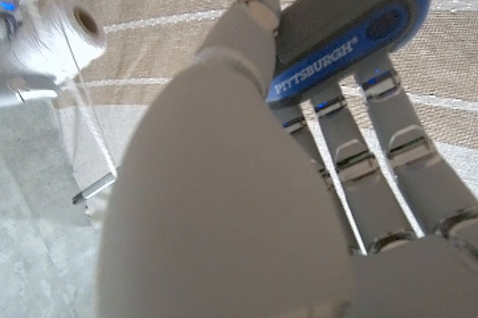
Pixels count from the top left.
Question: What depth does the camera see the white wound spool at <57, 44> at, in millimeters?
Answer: around 260 mm

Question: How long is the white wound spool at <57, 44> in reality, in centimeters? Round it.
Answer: around 8 cm

